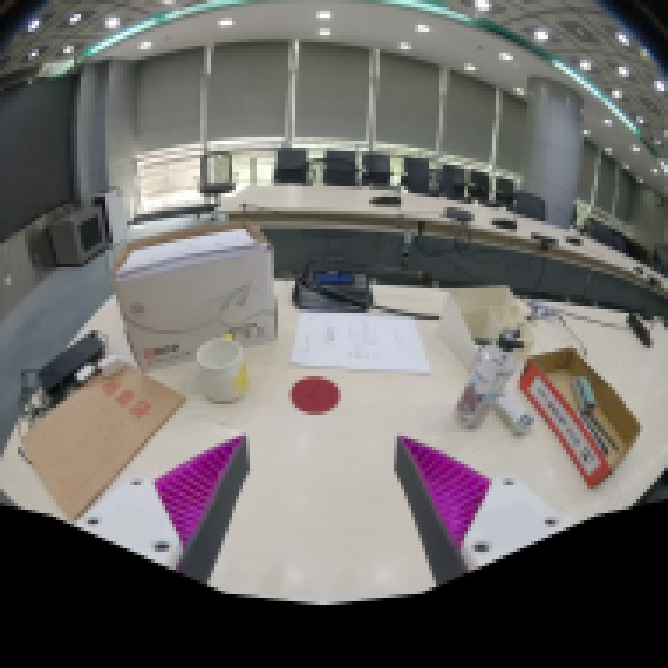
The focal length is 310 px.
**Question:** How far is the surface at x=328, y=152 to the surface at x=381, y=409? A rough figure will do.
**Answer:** ~4.57 meters

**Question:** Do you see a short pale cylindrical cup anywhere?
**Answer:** yep

